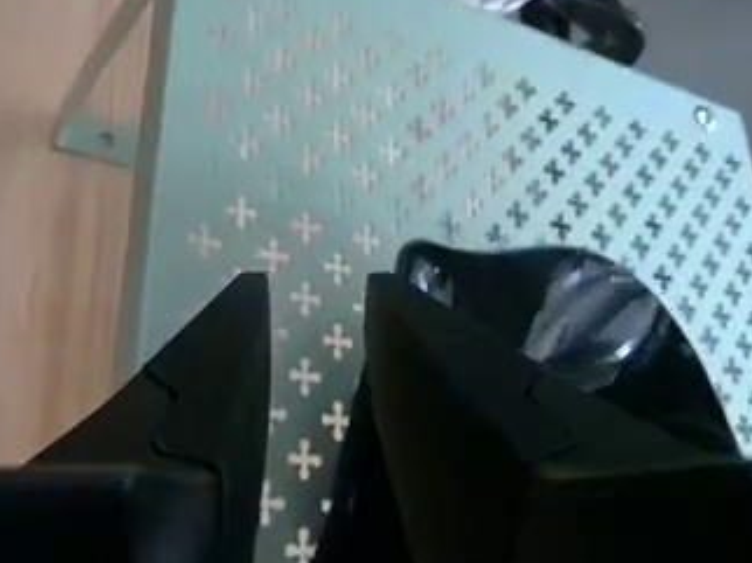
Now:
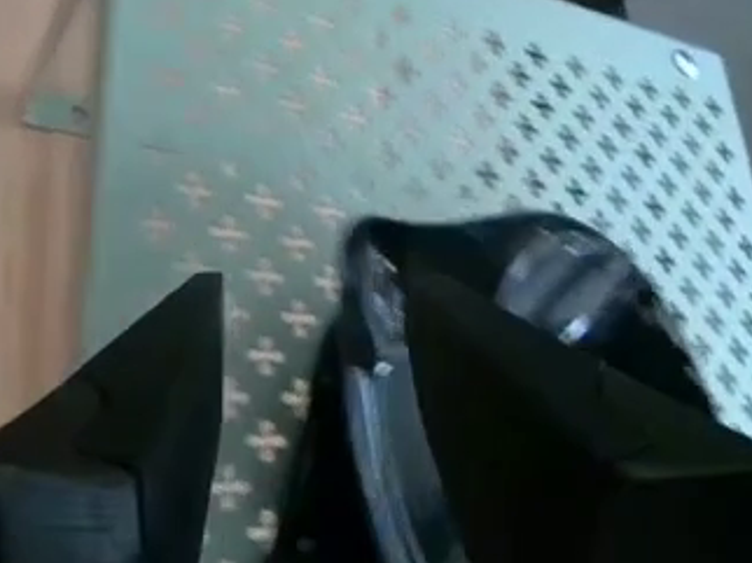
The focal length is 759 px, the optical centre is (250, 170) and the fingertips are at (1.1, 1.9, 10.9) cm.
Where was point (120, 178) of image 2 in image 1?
[172, 197]
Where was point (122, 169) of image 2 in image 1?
[174, 189]
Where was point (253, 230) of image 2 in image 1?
[296, 253]
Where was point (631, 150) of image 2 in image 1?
[654, 200]
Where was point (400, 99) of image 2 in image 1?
[436, 137]
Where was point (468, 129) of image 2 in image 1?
[499, 170]
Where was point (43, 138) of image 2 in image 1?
[73, 162]
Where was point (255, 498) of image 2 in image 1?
[291, 516]
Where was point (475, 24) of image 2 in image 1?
[509, 70]
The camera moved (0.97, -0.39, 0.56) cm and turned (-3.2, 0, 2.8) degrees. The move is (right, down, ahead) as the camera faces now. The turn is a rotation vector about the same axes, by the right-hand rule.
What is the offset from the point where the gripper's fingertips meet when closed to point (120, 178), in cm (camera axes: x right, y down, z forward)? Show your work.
Match in image 1: (172, 197)
Lens distortion: small
Without the rotation = (172, 197) rotated by (3.2, 0, -2.8) degrees = (172, 158)
Parallax in x = 172 − 120 = 52 px
Pixels from centre = 172 − 250 = -78 px
Depth = (focal length × move right − pixels from centre × move ahead) / parallax = (759 × 0.97 − (-78) × 0.56) / 52 = (736.23 − (-43.68)) / 52 = 779.91 / 52 = 15.0 cm
Right of the camera = (x − centre x) × depth / focal length = (120 − 250) × 15.0 / 759 = -2.6 cm
Down from the camera = (y − centre y) × depth / focal length = (178 − 170) × 15.0 / 759 = 0.2 cm
Offset = (right, down, depth) − fingertips = (-2.6, 0.2, 15.0) − (1.1, 1.9, 10.9) = (-3.7, -1.7, 4.1) cm
Between the fingers? no
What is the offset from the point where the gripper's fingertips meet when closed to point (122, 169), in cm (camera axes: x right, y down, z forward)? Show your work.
Match in image 1: (174, 189)
Lens distortion: small
Without the rotation = (174, 189) rotated by (3.2, 0, -2.8) degrees = (174, 150)
Parallax in x = 174 − 122 = 52 px
Pixels from centre = 174 − 250 = -76 px
Depth = (focal length × move right − pixels from centre × move ahead) / parallax = (759 × 0.97 − (-76) × 0.56) / 52 = (736.23 − (-42.56)) / 52 = 778.79 / 52 = 15.0 cm
Right of the camera = (x − centre x) × depth / focal length = (122 − 250) × 15.0 / 759 = -2.5 cm
Down from the camera = (y − centre y) × depth / focal length = (169 − 170) × 15.0 / 759 = 0.0 cm
Offset = (right, down, depth) − fingertips = (-2.5, 0.0, 15.0) − (1.1, 1.9, 10.9) = (-3.6, -1.9, 4.1) cm
Between the fingers? no
